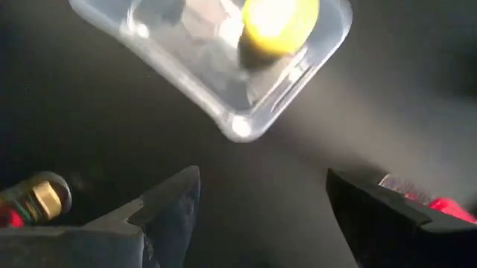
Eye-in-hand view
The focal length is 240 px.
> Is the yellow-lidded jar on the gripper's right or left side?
right
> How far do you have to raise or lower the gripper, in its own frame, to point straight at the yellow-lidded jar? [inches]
up by 2.8
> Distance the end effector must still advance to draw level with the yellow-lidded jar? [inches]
3.2
